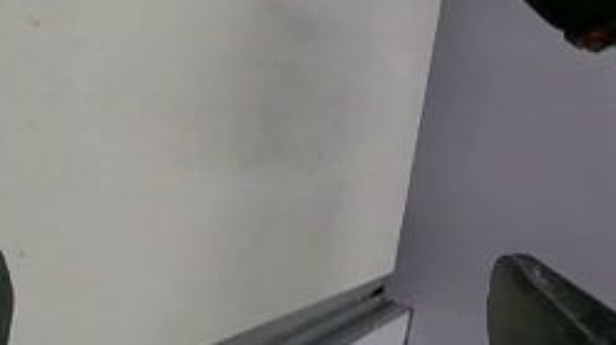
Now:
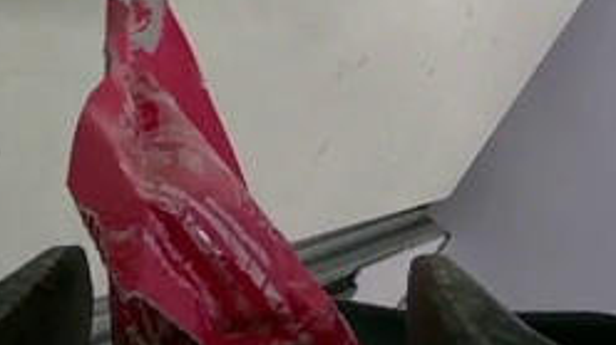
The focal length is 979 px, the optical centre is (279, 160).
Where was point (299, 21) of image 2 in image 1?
[198, 128]
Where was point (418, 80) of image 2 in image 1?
[315, 165]
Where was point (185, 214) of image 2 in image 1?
moved
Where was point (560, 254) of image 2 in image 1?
hidden
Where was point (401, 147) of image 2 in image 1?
[328, 227]
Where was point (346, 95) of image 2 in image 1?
[260, 184]
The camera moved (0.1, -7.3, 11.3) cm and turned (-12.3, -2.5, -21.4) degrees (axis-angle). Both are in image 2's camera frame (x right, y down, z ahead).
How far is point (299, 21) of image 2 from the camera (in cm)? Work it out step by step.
In image 1: (198, 128)
Lens distortion: small
Without the rotation = (198, 128) rotated by (12.3, 2.5, 21.4) degrees = (296, -103)
Parallax in y = -103 - 21 = -124 px
Pixels from centre = -103 - 160 = -263 px
Depth = (focal length * move down - pixels from centre * move ahead) / parallax = (979 * (-7.3) - (-263) * 11.3) / (-124) = (-7146.7 - (-2971.9)) / (-124) = -4174.8 / (-124) = 33.7 cm
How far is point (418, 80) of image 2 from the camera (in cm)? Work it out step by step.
In image 1: (315, 165)
Lens distortion: small
Without the rotation = (315, 165) rotated by (12.3, 2.5, 21.4) degrees = (393, -22)
Parallax in y = -22 - 80 = -102 px
Pixels from centre = -22 - 160 = -182 px
Depth = (focal length * move down - pixels from centre * move ahead) / parallax = (979 * (-7.3) - (-182) * 11.3) / (-102) = (-7146.7 - (-2056.6)) / (-102) = -5090.1 / (-102) = 49.9 cm
